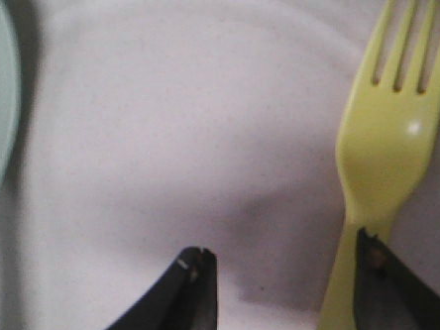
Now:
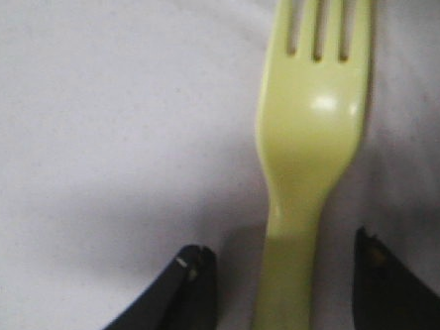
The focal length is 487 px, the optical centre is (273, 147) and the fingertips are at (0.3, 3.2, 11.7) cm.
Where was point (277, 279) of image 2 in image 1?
[347, 275]
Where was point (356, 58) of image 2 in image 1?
[432, 92]
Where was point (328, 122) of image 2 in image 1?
[403, 143]
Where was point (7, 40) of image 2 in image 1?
[120, 51]
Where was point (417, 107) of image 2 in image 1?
out of view
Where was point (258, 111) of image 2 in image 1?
[340, 129]
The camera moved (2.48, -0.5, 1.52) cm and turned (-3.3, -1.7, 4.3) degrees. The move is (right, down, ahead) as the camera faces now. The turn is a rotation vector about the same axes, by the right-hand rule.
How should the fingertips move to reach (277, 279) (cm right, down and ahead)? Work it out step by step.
Same point in image 1: (347, 275)
Lens distortion: small
Without the rotation = (347, 275) rotated by (3.3, 1.7, -4.3) degrees = (369, 240)
Disparity in x = 369 - 277 = 92 px
Pixels from centre = 369 - 273 = 96 px
Depth = (focal length × move right - pixels from centre × move ahead) / disparity = (487 × 2.48 - 96 × 1.52) / 92 = (1207.76 - 145.92) / 92 = 1061.84 / 92 = 11.5 cm
Right of the camera = (x - centre x) × depth / focal length = (277 - 273) × 11.5 / 487 = 0.1 cm
Down from the camera = (y - centre y) × depth / focal length = (279 - 147) × 11.5 / 487 = 3.1 cm
Offset = (right, down, depth) - fingertips = (0.1, 3.1, 11.5) - (0.3, 3.2, 11.7) = (-0.2, -0.1, -0.2) cm
Is that point where the fingertips would close? yes
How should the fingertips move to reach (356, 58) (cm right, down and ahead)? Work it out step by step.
Same point in image 1: (432, 92)
Lens distortion: small
Without the rotation = (432, 92) rotated by (3.3, 1.7, -4.3) degrees = (444, 50)
Disparity in x = 444 - 356 = 88 px
Pixels from centre = 444 - 273 = 171 px
Depth = (focal length × move right - pixels from centre × move ahead) / disparity = (487 × 2.48 - 171 × 1.52) / 88 = (1207.76 - 259.92) / 88 = 947.84 / 88 = 10.8 cm
Right of the camera = (x - centre x) × depth / focal length = (356 - 273) × 10.8 / 487 = 1.8 cm
Down from the camera = (y - centre y) × depth / focal length = (58 - 147) × 10.8 / 487 = -2.0 cm
Offset = (right, down, depth) - fingertips = (1.8, -2.0, 10.8) - (0.3, 3.2, 11.7) = (1.5, -5.2, -0.9) cm
Is that point where the fingertips would close? no
